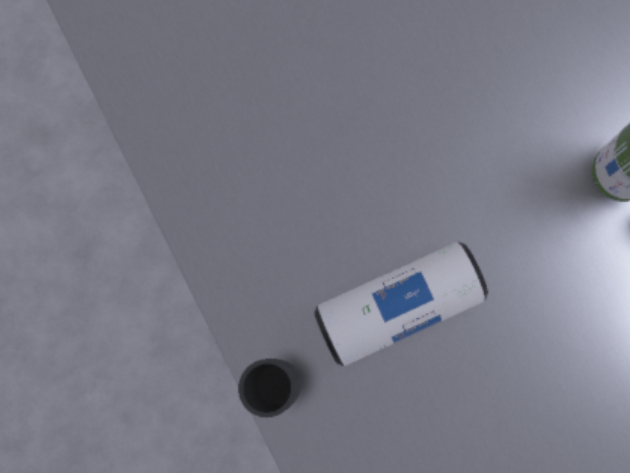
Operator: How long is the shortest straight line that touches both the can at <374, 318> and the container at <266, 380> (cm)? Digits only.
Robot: 3.1
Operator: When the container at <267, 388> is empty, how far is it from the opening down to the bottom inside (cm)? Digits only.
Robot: 6.1
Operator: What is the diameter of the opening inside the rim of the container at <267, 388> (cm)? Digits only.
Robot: 3.6
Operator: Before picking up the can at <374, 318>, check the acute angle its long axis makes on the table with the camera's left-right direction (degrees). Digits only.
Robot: 24
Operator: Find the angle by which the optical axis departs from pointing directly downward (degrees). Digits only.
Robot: 9
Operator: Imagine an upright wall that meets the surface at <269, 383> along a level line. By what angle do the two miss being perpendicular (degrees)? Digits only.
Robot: 1
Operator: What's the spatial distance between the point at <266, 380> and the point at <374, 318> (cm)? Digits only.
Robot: 11.1
